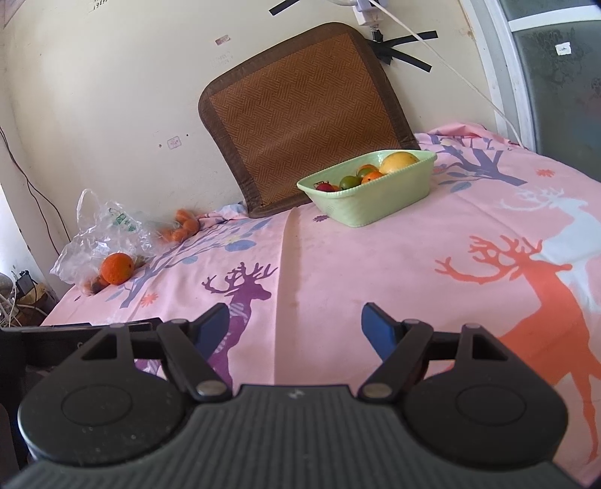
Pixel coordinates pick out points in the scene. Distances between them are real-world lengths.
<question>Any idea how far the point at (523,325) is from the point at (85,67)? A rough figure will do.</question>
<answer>963 mm</answer>
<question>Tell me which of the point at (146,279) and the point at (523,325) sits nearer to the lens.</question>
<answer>the point at (523,325)</answer>
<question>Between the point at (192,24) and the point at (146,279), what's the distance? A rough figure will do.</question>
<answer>559 mm</answer>
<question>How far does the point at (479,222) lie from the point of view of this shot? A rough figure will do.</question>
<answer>246 mm</answer>
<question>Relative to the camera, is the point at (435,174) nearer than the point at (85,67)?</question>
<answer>yes</answer>
